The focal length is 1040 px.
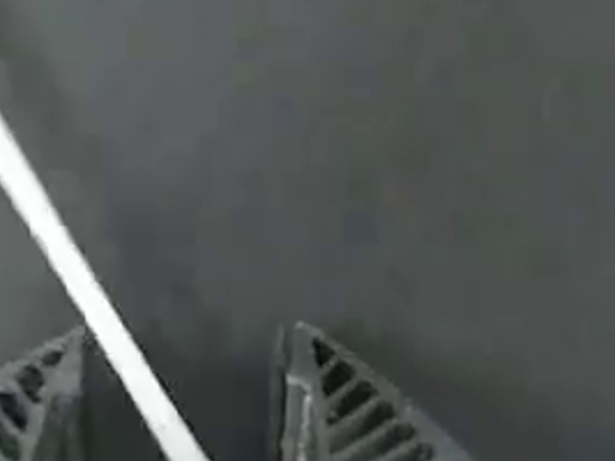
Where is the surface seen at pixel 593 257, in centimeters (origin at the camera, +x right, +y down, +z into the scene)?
(3.6, 0.3, 13.9)

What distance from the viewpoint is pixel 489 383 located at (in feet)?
0.448

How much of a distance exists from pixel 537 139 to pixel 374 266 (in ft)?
0.088

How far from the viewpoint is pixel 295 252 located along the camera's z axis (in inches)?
5.35

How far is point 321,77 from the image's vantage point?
138 mm

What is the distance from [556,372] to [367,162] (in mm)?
35

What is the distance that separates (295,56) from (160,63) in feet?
0.059

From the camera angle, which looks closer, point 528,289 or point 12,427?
point 12,427

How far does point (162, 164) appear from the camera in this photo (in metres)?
0.135

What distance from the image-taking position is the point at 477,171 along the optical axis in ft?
0.455

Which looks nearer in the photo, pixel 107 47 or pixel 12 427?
pixel 12 427

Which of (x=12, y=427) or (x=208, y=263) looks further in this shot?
(x=208, y=263)

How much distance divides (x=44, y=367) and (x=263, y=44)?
52mm

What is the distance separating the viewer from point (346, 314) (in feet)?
0.447

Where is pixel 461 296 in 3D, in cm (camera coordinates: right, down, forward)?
(1.9, 0.8, 13.7)

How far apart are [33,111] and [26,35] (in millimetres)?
10

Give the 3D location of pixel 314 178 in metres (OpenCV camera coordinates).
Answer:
(0.001, -0.007, 0.137)

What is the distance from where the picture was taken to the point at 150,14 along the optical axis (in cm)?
13.7

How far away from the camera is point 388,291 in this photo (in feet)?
0.448

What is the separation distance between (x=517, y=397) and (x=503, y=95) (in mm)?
39

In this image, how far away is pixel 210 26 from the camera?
5.40 inches
